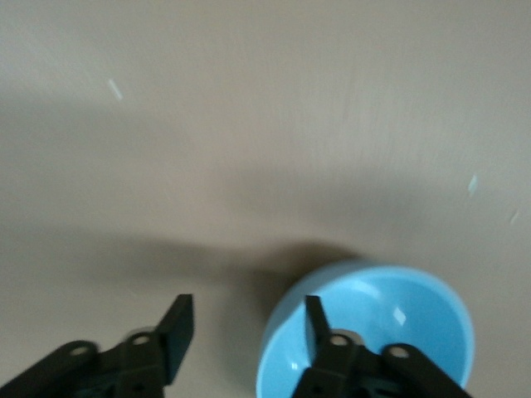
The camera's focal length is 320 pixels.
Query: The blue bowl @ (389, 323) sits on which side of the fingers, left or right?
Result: Right
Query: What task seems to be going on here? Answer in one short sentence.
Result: The robot seems to be picking up or placing a round, open container.
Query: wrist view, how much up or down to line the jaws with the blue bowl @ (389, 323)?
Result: Down by 27 mm
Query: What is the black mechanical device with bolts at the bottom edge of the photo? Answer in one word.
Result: Gripper
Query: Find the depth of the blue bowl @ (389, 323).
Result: ~222 mm
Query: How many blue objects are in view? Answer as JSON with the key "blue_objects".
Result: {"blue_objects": 1}
